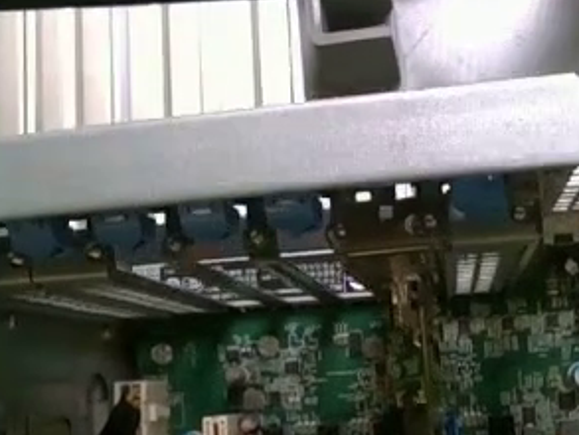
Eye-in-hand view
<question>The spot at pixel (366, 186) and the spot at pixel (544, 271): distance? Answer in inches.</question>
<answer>about 6.2 inches</answer>
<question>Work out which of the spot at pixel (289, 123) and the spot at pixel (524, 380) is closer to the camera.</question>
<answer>the spot at pixel (289, 123)</answer>
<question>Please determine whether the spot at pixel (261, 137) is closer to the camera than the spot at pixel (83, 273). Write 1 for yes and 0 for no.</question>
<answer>1</answer>
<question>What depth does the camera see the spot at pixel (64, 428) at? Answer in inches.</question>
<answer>about 10.2 inches</answer>
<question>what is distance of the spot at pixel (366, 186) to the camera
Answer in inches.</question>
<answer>about 5.6 inches</answer>
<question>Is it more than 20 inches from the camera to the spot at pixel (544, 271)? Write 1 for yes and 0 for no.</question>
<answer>0</answer>
